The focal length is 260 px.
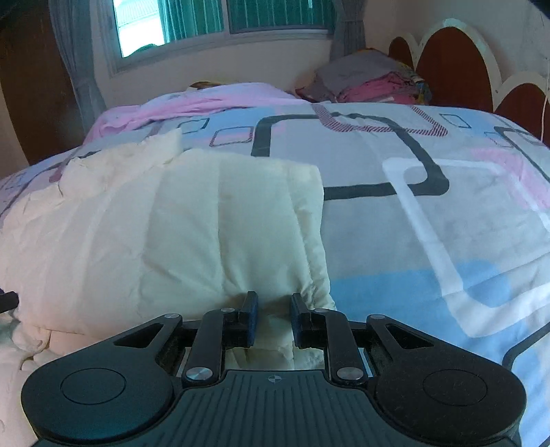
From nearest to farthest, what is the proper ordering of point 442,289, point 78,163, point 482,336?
point 482,336, point 442,289, point 78,163

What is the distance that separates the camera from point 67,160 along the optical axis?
0.43m

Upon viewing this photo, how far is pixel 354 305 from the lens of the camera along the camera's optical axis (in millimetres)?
169

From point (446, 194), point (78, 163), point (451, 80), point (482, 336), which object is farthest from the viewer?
point (451, 80)

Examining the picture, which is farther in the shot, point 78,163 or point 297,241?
point 78,163

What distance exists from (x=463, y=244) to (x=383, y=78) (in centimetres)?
121.4

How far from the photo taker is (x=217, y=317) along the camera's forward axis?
0.286 ft

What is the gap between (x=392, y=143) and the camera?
0.34 metres

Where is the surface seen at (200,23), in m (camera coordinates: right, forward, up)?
(-0.530, 1.256, 1.477)

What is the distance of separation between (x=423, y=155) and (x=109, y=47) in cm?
208.1

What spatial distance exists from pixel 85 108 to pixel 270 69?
1.38 m

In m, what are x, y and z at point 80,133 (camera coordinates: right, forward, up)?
(-1.531, 1.441, 0.804)

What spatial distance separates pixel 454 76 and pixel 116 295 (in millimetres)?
1526

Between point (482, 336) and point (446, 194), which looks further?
point (446, 194)

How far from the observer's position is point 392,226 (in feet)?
0.72

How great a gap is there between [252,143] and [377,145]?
0.601ft

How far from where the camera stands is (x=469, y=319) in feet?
0.48

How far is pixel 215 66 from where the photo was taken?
144.9 centimetres

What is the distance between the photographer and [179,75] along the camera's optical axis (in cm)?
144.2

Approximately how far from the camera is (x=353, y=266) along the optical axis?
7.59 inches

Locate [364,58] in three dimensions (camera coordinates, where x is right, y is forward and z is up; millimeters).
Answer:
(515, 1185, 1049)

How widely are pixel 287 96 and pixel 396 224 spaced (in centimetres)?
65.9
